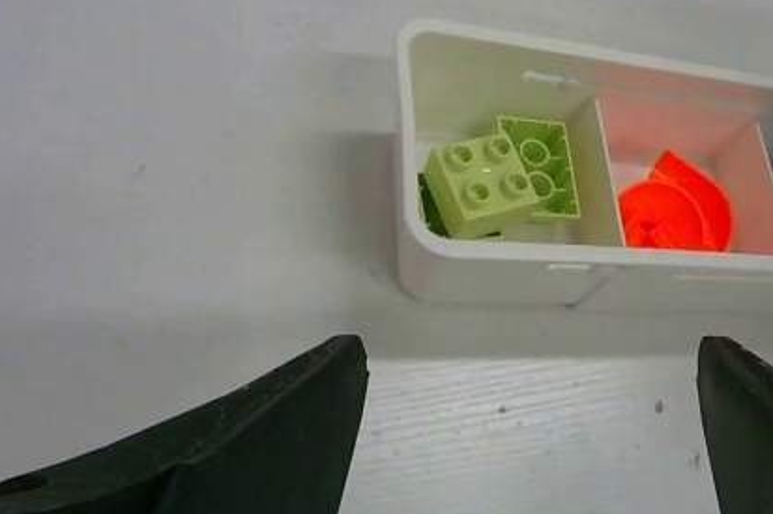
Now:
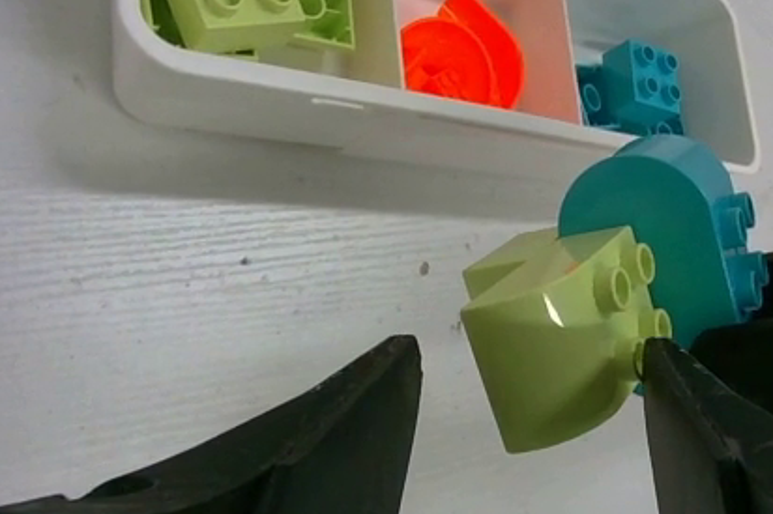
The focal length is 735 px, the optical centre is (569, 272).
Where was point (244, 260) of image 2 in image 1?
[501, 409]
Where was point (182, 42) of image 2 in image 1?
[447, 233]
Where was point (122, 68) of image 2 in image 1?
[404, 260]
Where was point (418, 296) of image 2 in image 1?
[655, 433]
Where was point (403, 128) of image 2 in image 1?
[627, 279]
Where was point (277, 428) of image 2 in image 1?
on the gripper
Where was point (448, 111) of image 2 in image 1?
[664, 260]
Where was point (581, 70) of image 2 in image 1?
out of view
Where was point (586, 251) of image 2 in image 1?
moved
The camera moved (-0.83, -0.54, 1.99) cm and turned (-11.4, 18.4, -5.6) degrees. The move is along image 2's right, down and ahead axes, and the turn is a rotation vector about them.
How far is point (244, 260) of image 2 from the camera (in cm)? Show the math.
Same point in image 1: (501, 409)
Lens distortion: small
With the camera's turn undone = (501, 409) rotated by (11.4, -18.4, 5.6) degrees = (242, 246)
Disparity in y = 246 - 260 = -14 px
Pixels from centre = 246 - 272 = -26 px
Depth = (focal length · move down - pixels from centre · move ahead) / disparity = (735 · (-0.54) - (-26) · 1.99) / (-14) = (-396.9 - (-51.74)) / (-14) = -345.16 / (-14) = 24.7 cm
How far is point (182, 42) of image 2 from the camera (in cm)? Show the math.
Same point in image 1: (447, 233)
Lens distortion: small
With the camera's turn undone = (447, 233) rotated by (11.4, -18.4, 5.6) degrees = (184, 41)
Disparity in x = 184 - 182 = 2 px, too small to triangulate
Depth by eye ≈ 22.0 cm
